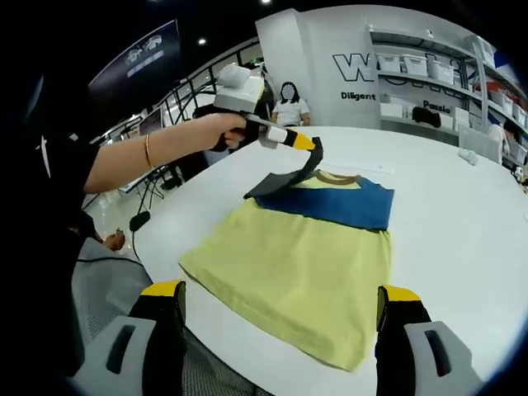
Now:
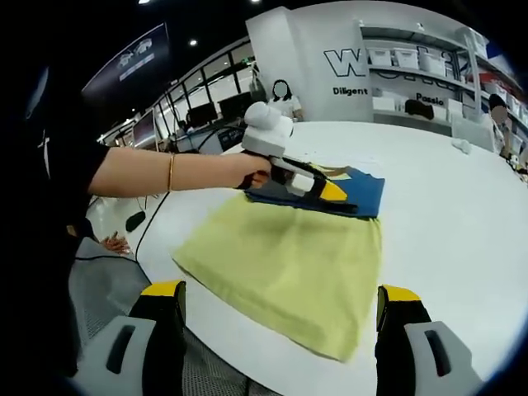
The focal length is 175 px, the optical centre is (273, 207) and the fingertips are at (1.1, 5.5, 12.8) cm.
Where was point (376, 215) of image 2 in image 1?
[385, 227]
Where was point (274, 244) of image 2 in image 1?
[283, 253]
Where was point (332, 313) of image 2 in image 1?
[342, 324]
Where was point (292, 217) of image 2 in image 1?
[302, 226]
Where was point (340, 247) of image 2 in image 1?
[350, 259]
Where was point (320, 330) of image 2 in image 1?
[329, 341]
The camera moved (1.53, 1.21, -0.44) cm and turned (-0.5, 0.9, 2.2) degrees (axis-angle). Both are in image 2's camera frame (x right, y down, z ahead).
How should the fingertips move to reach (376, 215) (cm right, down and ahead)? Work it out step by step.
Match in image 1: (385, 227)
Lens distortion: too large to triangulate
Depth by eye ~ 27.5 cm
Right of the camera ~ 18.3 cm
Down from the camera ~ 1.4 cm
From the fingertips = (right, down, depth) - fingertips = (18.3, 1.4, 27.5) - (1.1, 5.5, 12.8) = (17.2, -4.1, 14.7) cm
Is that point where the fingertips would close? no
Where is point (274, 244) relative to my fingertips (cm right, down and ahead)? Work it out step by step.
Match in image 1: (283, 253)
Lens distortion: small
Corrected for the turn = (283, 253) rotated by (0.5, -0.9, -2.2) degrees = (282, 251)
Disparity in x = 282 - 274 = 8 px, too small to triangulate
Depth by eye ~ 28.8 cm
Right of the camera = (x - centre x) * depth / focal length = (274 - 273) * 28.8 / 175 = 0.2 cm
Down from the camera = (y - centre y) * depth / focal length = (244 - 207) * 28.8 / 175 = 6.1 cm
From the fingertips = (right, down, depth) - fingertips = (0.2, 6.1, 28.8) - (1.1, 5.5, 12.8) = (-0.9, 0.6, 16.0) cm
Is that point where the fingertips would close? no
